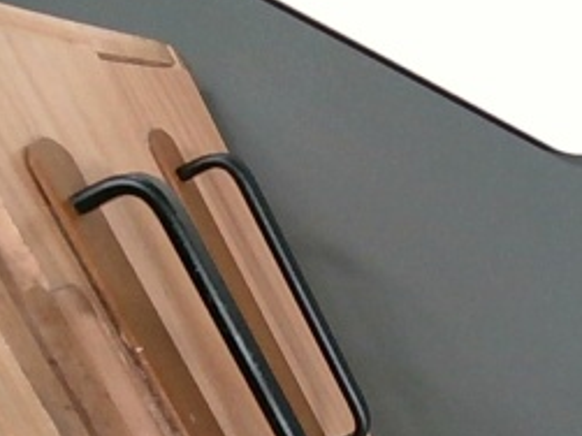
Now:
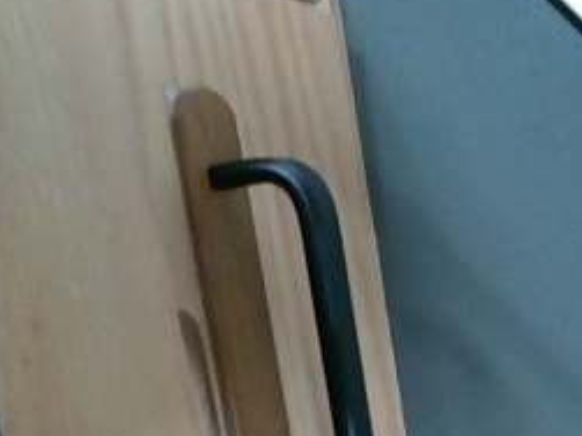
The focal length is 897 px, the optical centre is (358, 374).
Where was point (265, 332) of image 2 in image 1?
[228, 254]
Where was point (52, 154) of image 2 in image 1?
[127, 171]
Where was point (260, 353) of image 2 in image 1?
[231, 264]
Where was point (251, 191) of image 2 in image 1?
[198, 178]
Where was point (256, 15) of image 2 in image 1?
[156, 81]
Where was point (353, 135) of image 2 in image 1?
[220, 140]
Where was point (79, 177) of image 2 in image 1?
hidden
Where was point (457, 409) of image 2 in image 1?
[340, 291]
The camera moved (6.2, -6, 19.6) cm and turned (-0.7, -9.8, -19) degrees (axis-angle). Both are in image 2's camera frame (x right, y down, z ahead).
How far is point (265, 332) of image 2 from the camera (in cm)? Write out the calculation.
In image 1: (228, 254)
Lens distortion: small
Corrected for the turn = (228, 254) rotated by (0.7, 9.8, 19) degrees = (427, 233)
Shift in x = 427 - 265 = 162 px
Pixels from centre = 427 - 358 = 69 px
Depth = (focal length · move right - pixels from centre · move ahead) / shift = (897 · 6.2 - 69 · 19.6) / 162 = (5561.4 - 1352.4) / 162 = 4209 / 162 = 26.0 cm
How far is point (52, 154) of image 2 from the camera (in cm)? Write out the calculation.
In image 1: (127, 171)
Lens distortion: small
Corrected for the turn = (127, 171) rotated by (0.7, 9.8, 19) degrees = (360, 126)
Shift in x = 360 - 52 = 308 px
Pixels from centre = 360 - 358 = 2 px
Depth = (focal length · move right - pixels from centre · move ahead) / shift = (897 · 6.2 - 2 · 19.6) / 308 = (5561.4 - 39.2) / 308 = 5522.2 / 308 = 17.9 cm
